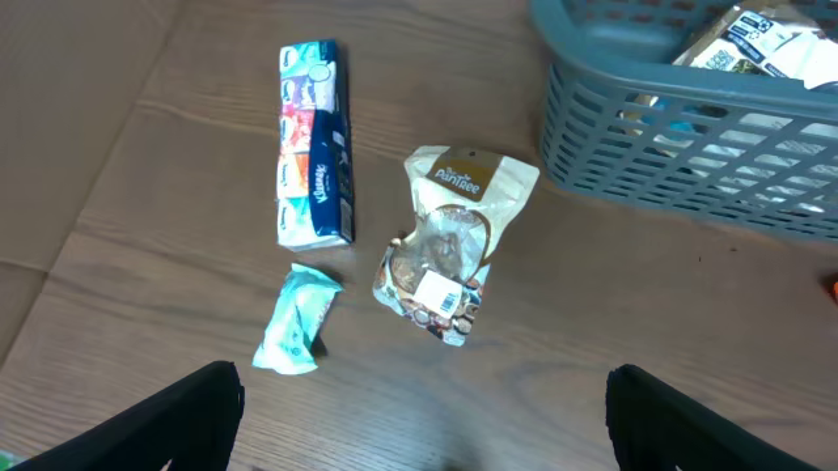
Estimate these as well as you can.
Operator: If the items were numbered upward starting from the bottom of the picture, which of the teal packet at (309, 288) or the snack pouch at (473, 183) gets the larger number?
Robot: the snack pouch
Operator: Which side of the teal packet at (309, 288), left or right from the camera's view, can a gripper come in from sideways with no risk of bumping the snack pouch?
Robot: left
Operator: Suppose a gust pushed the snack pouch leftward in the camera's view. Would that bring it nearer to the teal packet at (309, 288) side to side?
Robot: yes
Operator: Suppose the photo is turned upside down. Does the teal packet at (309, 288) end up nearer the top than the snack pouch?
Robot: yes
